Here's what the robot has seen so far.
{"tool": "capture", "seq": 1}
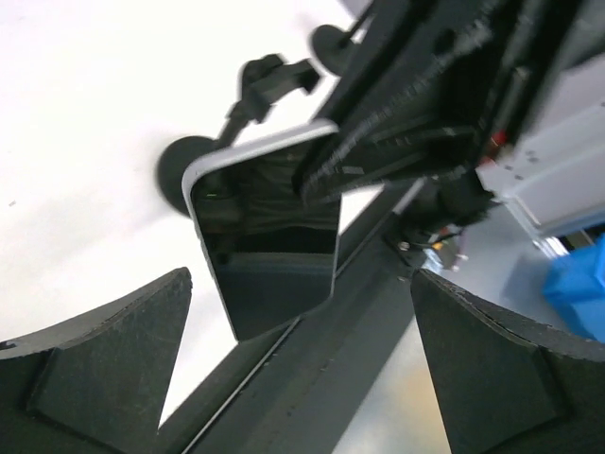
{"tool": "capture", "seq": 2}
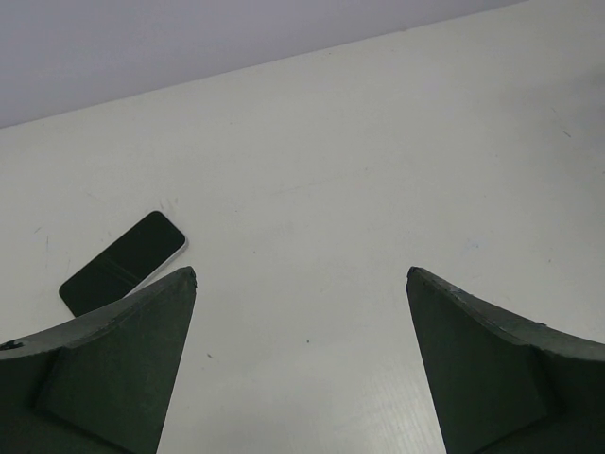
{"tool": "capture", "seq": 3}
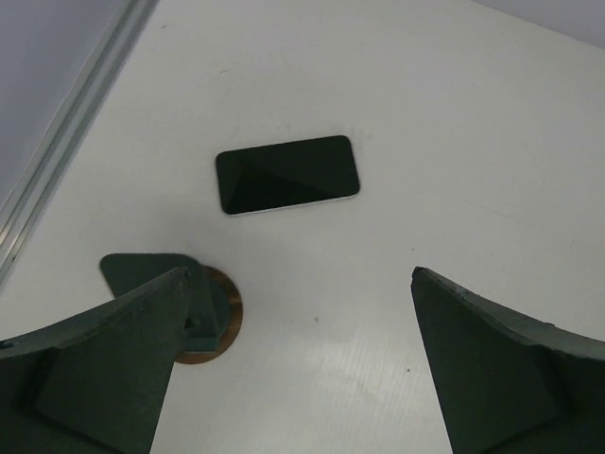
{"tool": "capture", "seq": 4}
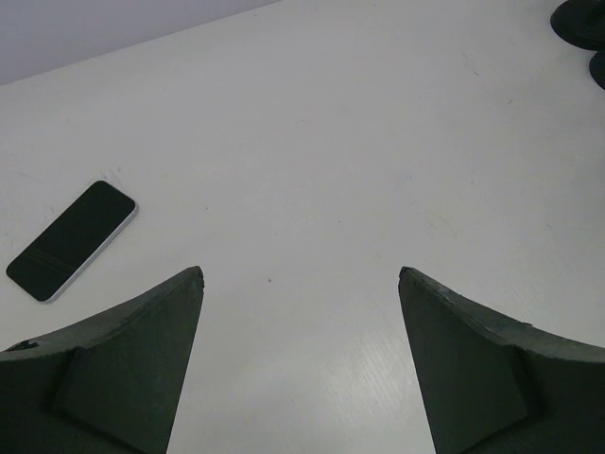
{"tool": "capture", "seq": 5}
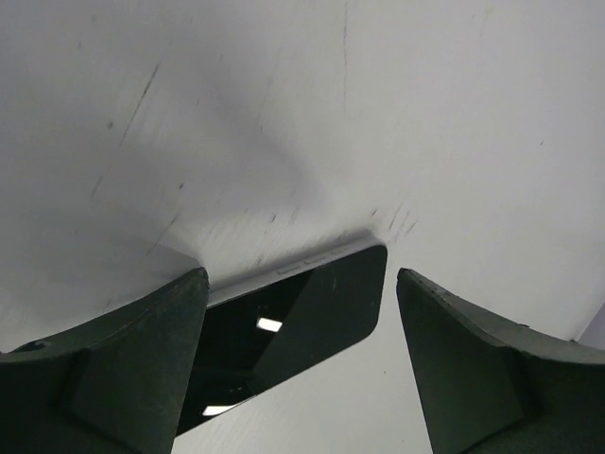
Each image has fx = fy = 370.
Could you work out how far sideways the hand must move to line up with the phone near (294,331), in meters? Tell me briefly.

Looks like 0.004 m left.

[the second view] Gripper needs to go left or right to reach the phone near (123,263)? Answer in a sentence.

It's left for the phone near (123,263).

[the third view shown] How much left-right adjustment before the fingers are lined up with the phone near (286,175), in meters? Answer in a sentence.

My estimate is 0.017 m left.

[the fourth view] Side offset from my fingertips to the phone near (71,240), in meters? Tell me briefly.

Best guess: 0.264 m left.

